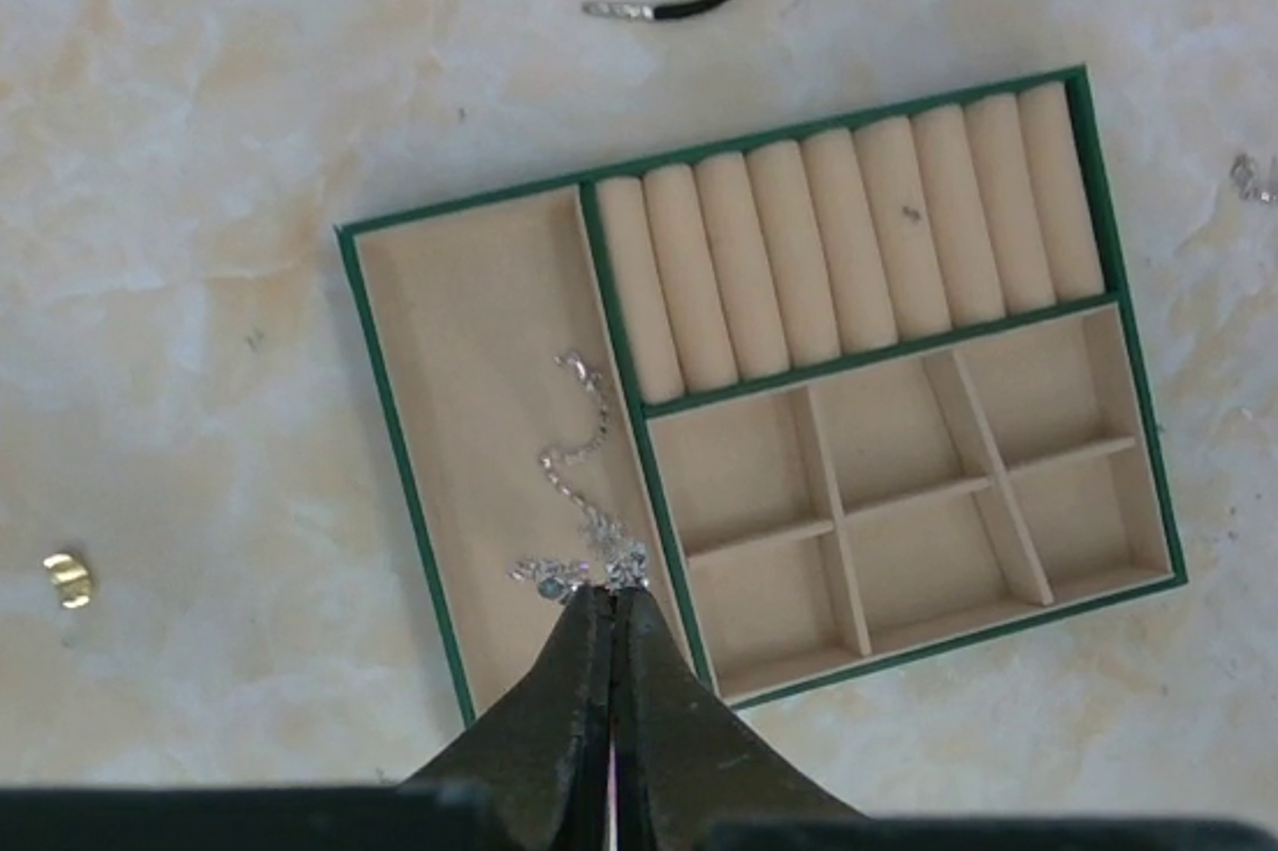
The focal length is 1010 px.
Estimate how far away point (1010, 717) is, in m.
0.316
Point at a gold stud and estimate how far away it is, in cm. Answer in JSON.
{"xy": [68, 569], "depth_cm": 28.1}
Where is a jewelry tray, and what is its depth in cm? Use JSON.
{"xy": [882, 462], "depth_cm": 30.1}
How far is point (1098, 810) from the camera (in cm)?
32.1
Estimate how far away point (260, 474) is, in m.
0.287
